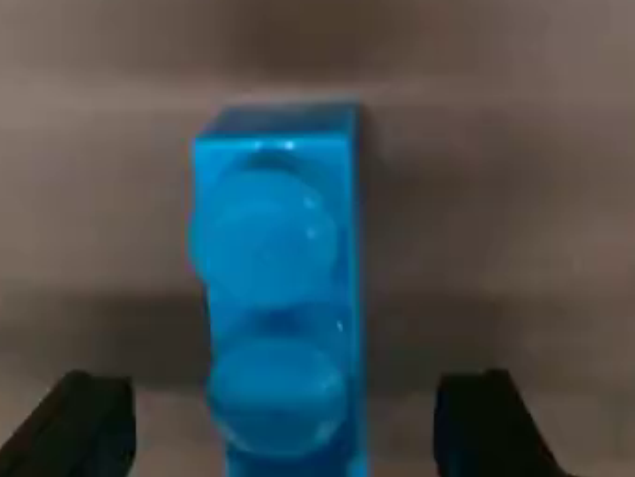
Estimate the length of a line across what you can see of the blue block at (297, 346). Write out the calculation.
True span ≈ 3.1 cm
Endpoints: (212, 349), (361, 344)
Span in pixels = √((361 - 212)² + (349 - 344)²) = 149 px
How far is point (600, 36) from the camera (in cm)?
16.9
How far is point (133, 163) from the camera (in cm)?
18.1
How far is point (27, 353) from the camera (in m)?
0.195
